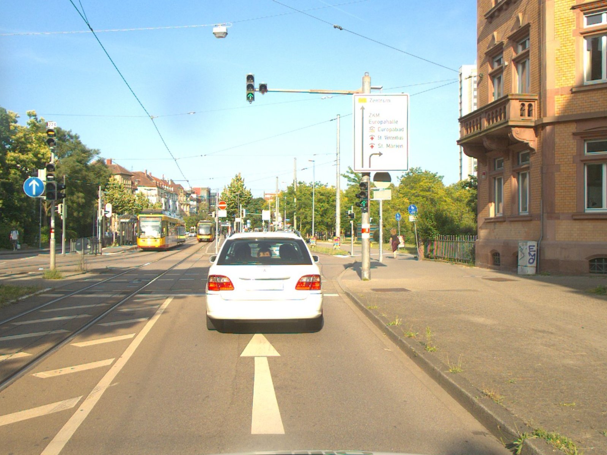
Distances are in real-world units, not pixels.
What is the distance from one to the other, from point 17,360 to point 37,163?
2104 inches

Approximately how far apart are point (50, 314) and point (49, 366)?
4.49m

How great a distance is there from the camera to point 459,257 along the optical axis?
88.7 ft

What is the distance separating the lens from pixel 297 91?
65.5ft

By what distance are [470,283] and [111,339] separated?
11.1 metres

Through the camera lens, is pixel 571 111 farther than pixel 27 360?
Yes

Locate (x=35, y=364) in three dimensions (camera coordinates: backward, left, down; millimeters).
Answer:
(-7146, 3150, 1531)

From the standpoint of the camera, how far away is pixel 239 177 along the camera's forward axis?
2252 inches

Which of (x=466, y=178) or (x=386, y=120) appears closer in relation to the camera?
(x=386, y=120)

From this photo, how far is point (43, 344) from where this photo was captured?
8371 mm

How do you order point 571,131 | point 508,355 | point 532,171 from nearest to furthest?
point 508,355, point 571,131, point 532,171

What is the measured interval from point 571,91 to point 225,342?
1511cm

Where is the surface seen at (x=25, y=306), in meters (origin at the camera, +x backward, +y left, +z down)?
(-12.39, 5.67, 1.54)

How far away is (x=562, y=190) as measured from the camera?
19.1 metres

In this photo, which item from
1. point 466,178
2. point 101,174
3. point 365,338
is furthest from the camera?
point 101,174

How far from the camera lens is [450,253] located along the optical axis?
30268 millimetres

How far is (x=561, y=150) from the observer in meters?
19.1

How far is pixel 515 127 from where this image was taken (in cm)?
1997

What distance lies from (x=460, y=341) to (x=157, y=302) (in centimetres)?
753

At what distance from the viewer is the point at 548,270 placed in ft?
63.4

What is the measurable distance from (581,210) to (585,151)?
67.9 inches

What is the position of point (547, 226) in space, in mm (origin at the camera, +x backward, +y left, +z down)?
(-19417, -7678, -36)

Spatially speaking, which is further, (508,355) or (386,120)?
(386,120)
